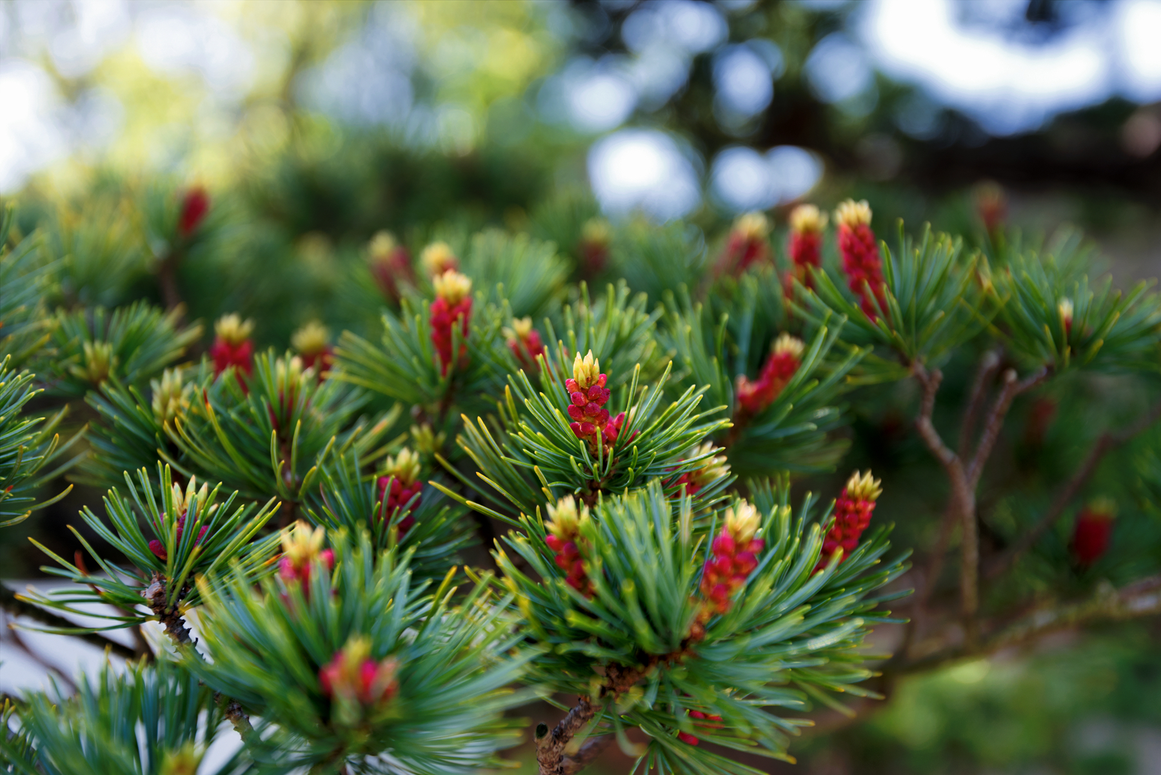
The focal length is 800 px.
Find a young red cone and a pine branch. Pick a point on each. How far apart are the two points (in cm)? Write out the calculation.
Young red cone: pixel (860, 254), depth ≈ 31.6 cm
Pine branch: pixel (957, 496), depth ≈ 34.6 cm
Offset in the image plane ≈ 11.3 cm
Depth offset = 34.6 - 31.6 = 3.0 cm
Total distance = √(offset in the image plane² + depth offset²) = √(11.3² + 3.0²) = 11.7 cm
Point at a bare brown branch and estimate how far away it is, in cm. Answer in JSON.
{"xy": [998, 419], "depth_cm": 33.0}
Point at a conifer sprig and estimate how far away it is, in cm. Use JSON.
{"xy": [158, 551], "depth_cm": 24.7}
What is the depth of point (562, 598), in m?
0.23
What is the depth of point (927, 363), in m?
0.33
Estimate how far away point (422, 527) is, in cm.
28.1
